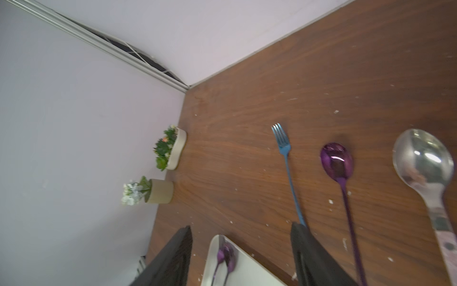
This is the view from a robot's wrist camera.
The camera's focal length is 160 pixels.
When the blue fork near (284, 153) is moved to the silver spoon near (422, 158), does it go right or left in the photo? Right
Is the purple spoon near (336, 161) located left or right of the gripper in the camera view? Right
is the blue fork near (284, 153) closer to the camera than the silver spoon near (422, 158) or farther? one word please Farther
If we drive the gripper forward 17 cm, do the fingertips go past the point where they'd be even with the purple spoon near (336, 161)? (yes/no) Yes
